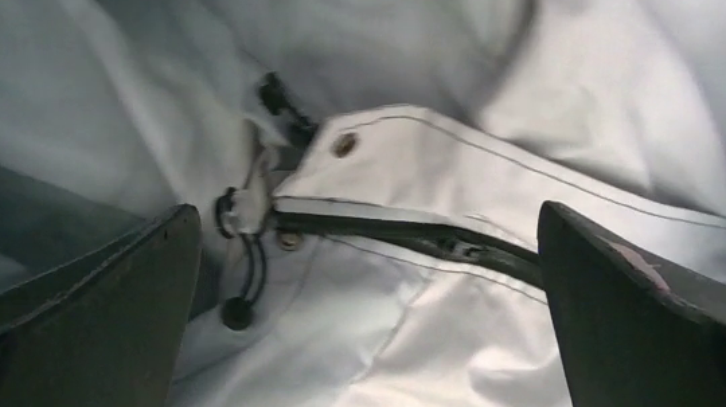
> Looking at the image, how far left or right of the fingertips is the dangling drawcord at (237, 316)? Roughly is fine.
53 mm left.
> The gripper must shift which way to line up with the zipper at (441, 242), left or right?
Right.
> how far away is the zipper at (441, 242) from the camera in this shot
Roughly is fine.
About 260 mm.
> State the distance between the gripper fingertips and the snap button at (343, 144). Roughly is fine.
About 81 mm.
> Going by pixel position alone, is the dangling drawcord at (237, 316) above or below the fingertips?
Below.
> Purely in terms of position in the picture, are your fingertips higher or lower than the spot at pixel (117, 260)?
Higher.
